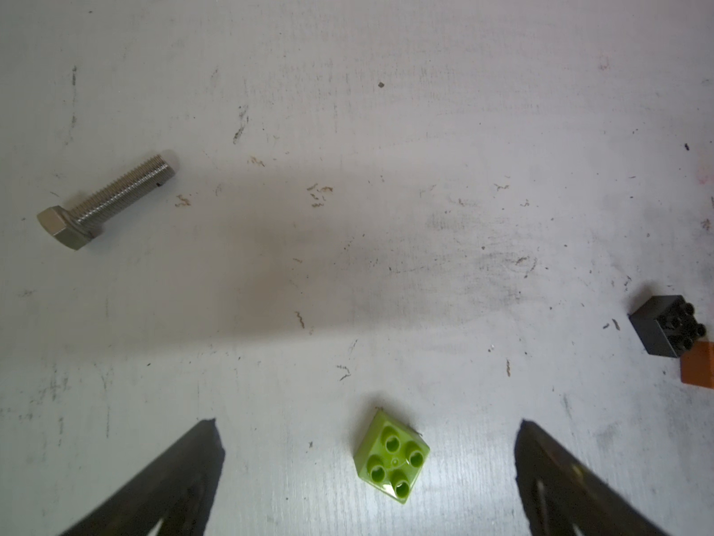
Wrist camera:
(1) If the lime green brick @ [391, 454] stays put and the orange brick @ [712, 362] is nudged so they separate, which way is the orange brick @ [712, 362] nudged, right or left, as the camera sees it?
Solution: right
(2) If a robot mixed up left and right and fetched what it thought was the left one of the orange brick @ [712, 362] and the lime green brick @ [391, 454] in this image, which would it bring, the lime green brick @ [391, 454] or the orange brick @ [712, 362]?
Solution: the orange brick
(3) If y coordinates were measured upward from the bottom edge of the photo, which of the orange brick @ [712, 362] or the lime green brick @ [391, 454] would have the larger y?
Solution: the orange brick
